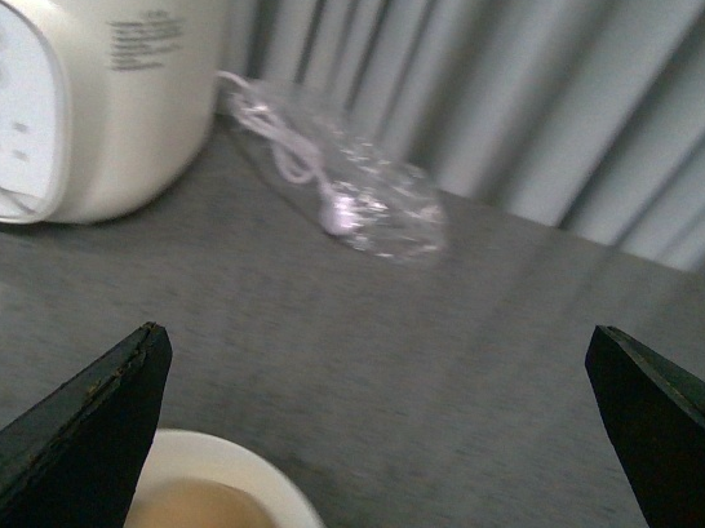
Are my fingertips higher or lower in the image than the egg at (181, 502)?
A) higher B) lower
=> A
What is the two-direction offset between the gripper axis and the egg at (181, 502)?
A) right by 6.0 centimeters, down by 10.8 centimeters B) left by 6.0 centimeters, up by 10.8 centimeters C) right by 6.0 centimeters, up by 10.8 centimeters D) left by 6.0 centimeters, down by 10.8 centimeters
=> D
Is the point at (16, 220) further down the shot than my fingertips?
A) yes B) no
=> B
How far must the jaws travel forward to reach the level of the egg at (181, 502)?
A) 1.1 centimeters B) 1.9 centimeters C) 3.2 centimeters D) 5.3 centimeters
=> C
